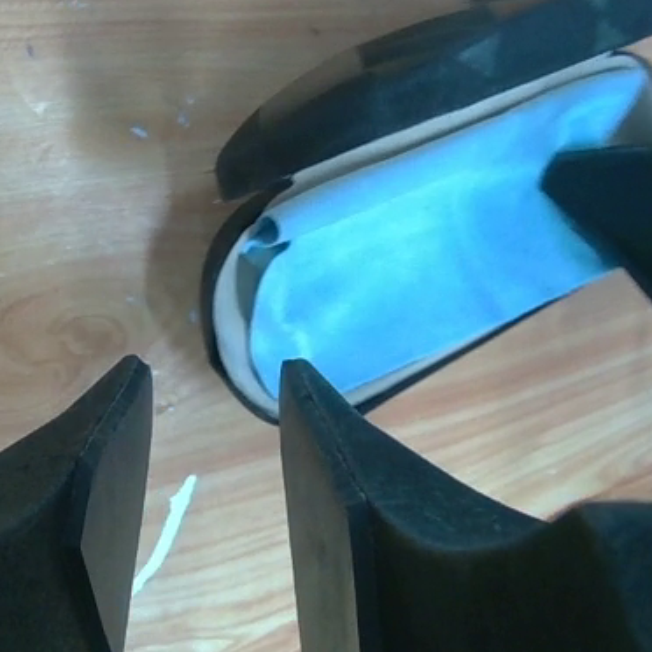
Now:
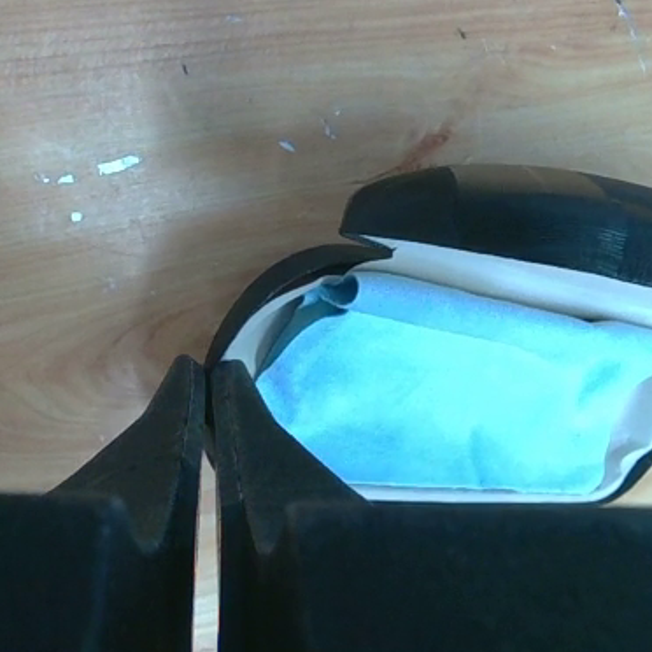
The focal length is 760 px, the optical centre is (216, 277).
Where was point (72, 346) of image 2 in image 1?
out of view
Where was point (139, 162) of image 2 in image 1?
out of view
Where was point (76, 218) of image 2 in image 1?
out of view
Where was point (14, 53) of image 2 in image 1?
out of view
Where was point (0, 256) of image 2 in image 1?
out of view
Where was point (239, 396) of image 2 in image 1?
on the gripper
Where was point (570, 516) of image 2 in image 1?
on the gripper
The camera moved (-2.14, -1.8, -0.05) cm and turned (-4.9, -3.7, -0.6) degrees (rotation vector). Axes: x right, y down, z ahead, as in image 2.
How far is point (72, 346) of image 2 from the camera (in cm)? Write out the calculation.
In image 1: out of view, so can't triangulate
Estimated depth: about 15.9 cm
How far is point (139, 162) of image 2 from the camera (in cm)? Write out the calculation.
In image 1: out of view, so can't triangulate
Estimated depth: about 15.4 cm
